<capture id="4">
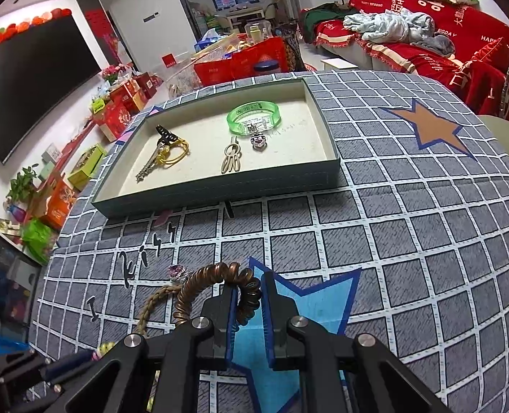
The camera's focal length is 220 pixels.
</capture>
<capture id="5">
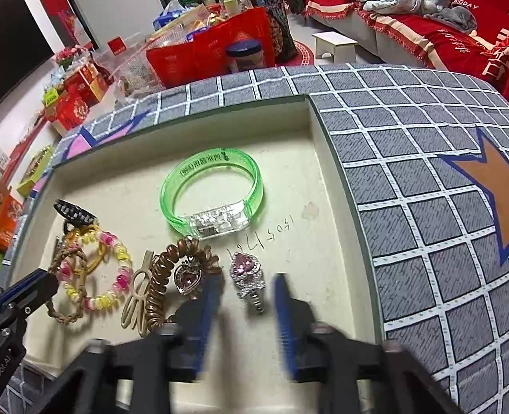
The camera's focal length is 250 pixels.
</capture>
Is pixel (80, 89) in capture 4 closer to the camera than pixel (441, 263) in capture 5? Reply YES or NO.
NO.
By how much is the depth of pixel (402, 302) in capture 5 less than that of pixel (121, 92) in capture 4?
181.4 centimetres.
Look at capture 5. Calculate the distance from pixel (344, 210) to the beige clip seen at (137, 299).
13.9 centimetres.
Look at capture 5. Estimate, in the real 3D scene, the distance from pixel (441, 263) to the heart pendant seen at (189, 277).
15.8 centimetres.
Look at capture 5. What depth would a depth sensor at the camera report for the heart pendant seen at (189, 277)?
13.4 centimetres.
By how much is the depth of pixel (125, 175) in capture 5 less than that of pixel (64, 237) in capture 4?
4.6 centimetres.
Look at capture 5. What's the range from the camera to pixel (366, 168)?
17.3 centimetres.
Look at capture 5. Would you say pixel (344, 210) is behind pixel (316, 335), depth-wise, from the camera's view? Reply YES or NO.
YES.
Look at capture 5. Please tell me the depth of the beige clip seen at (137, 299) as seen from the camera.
13.9 centimetres.
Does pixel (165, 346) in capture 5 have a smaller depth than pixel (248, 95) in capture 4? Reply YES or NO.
YES.
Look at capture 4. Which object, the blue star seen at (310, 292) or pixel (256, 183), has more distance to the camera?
Pixel (256, 183).
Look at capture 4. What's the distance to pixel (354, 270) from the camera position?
15.1 centimetres.
